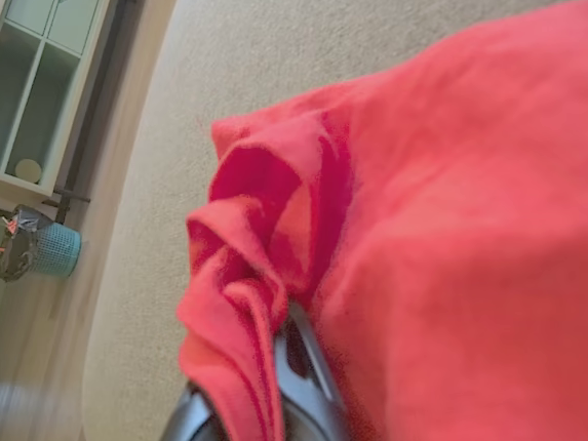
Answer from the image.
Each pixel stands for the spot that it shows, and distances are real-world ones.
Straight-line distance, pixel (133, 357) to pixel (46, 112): 197 cm.
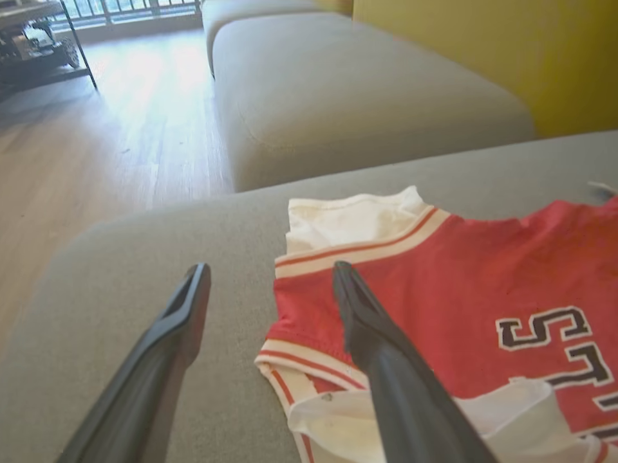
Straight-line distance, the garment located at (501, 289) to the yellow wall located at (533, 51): 64 cm.
